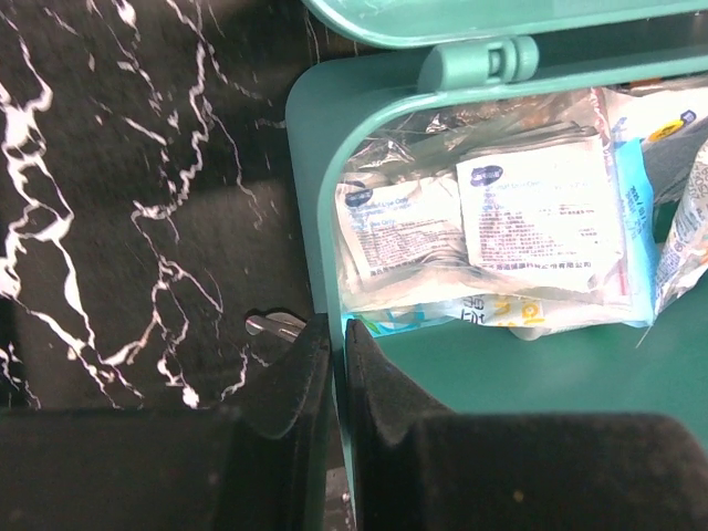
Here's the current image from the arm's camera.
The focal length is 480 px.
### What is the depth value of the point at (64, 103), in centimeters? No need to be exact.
19 cm.

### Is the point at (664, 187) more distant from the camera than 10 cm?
Yes.

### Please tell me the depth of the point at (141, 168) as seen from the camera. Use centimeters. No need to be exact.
21 cm.

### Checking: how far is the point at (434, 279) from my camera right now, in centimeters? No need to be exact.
19 cm.

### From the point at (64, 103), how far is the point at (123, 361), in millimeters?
131 mm.

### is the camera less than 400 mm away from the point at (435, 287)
Yes.

